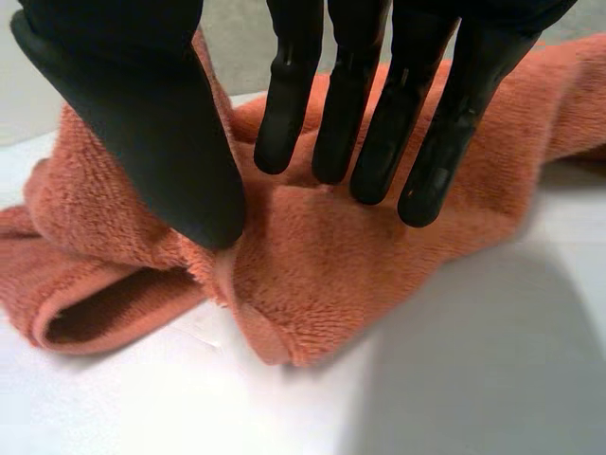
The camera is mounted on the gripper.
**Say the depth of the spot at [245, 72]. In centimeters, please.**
Roughly 72.8 cm.

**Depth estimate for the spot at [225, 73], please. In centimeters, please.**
Roughly 74.2 cm.

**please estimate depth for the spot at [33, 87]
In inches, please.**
Roughly 30.3 in.

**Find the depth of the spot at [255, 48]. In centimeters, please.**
Roughly 69.9 cm.

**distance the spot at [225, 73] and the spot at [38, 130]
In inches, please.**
Roughly 16.4 in.

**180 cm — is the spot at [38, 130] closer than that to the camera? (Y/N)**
Y.

